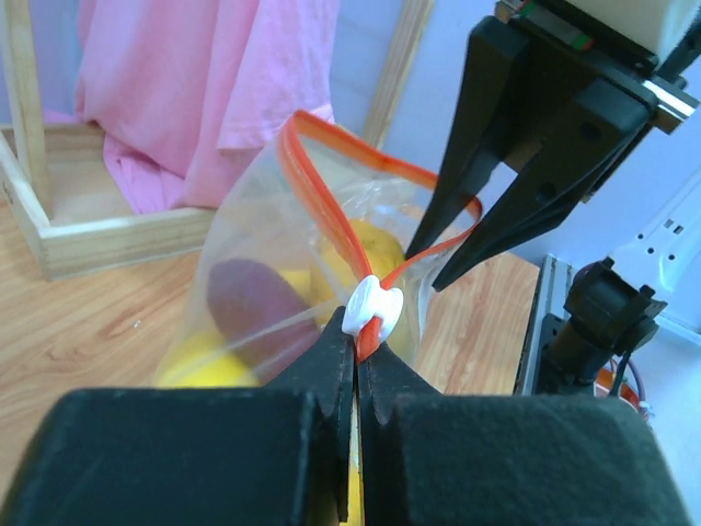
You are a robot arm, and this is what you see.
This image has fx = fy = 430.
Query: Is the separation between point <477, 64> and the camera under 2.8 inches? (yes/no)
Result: no
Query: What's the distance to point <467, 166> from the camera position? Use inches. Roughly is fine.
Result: 8 inches
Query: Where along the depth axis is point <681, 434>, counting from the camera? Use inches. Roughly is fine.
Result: 20 inches
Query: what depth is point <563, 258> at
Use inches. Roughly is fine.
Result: 31 inches
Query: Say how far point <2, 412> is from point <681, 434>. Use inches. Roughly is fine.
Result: 27 inches
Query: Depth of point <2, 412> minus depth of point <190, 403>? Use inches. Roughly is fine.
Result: 11 inches
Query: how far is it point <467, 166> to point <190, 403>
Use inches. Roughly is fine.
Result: 7 inches
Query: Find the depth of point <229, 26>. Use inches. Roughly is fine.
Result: 15 inches
